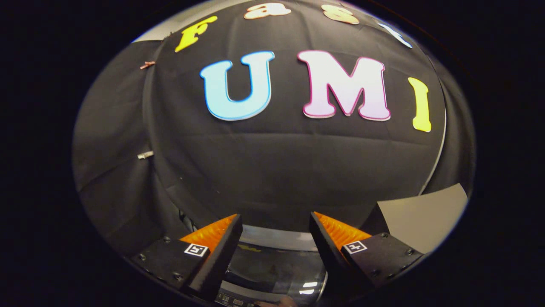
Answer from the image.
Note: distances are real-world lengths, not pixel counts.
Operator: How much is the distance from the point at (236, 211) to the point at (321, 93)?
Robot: 90.4 cm
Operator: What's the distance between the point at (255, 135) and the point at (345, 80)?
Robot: 46.4 cm
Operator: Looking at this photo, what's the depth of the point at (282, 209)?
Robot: 76.1 cm
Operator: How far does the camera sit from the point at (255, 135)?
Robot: 58.8 cm
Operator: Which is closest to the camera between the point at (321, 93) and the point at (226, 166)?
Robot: the point at (321, 93)
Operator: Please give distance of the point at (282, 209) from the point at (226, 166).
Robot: 42.0 cm
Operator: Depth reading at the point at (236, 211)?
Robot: 84.8 cm
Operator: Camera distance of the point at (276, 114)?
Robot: 53.1 cm
